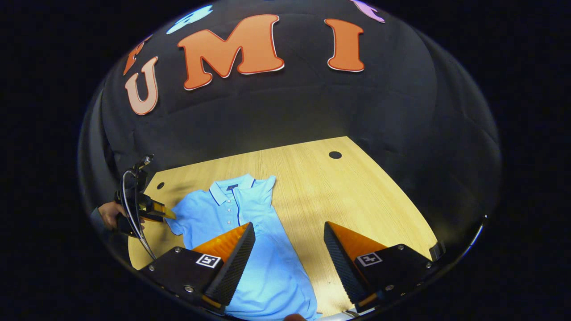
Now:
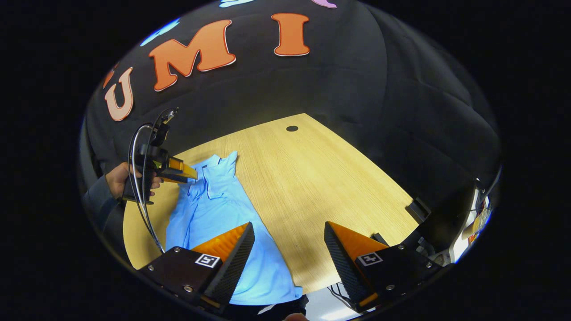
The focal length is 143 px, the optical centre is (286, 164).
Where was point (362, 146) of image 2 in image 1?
[397, 175]
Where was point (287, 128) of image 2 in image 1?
[330, 154]
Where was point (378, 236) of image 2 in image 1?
hidden
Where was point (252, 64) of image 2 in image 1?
[302, 75]
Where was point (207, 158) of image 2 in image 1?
[238, 176]
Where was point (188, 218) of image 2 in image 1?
hidden
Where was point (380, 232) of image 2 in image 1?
hidden
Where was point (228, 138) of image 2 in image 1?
[263, 154]
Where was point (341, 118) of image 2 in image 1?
[383, 145]
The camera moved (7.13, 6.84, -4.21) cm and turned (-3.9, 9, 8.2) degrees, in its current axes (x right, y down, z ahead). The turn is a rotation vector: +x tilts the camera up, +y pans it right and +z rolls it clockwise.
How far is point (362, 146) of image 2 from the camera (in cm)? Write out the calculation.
Same point in image 1: (397, 175)
Lens distortion: too large to triangulate
Estimated depth ~ 77.0 cm
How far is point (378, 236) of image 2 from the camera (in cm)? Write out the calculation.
Same point in image 1: hidden, so can't triangulate
Estimated depth ~ 19.7 cm
